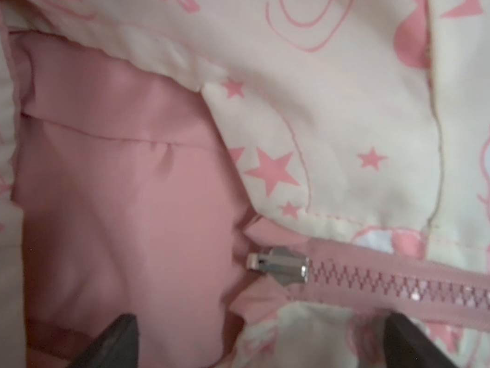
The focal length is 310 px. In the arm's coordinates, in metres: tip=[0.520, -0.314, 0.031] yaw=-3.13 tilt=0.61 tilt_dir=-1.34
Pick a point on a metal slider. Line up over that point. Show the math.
Metal slider: pixel (282, 267)
Where the gripper would land: (259, 327)
Error right in the picture ≈ 0.008 m
Error up in the picture ≈ 0.018 m
Picture right, in the arm's axes = (cos(yaw), sin(yaw)) = (cos(-3.13), sin(-3.13)) = (-1.000, -0.012)
Picture up, in the arm's axes = (-sin(yaw), cos(yaw)) = (0.012, -1.000)
Move = error right × picture right + error up × picture up = 0.008 × (-1.000, -0.012) + 0.018 × (0.012, -1.000) = (-0.008, -0.018) m
Target = tip + move = (0.520, -0.314) + (-0.008, -0.018) = (0.512, -0.332) m
Distance to move = √((-0.008)² + (-0.018)²) = 0.01970 m
Lined up before moving (within 0.02 m)? 0.01970 < 0.02, so yes
